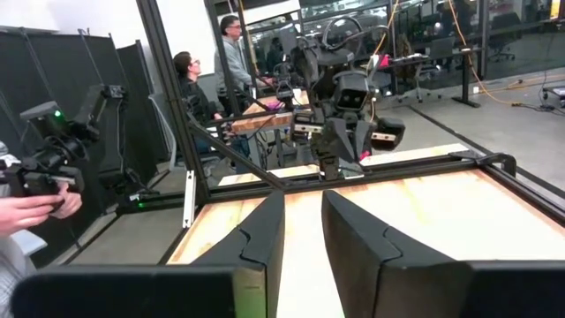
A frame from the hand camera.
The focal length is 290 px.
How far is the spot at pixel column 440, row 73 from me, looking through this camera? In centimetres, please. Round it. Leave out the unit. 403
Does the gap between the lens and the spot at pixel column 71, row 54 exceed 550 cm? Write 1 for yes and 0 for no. 0
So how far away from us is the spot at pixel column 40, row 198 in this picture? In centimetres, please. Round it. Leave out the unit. 54
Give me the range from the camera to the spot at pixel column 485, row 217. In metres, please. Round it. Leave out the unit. 0.53
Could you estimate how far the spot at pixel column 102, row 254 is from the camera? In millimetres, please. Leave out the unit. 2212
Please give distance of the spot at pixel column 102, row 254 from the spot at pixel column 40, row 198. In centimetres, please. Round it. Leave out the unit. 203
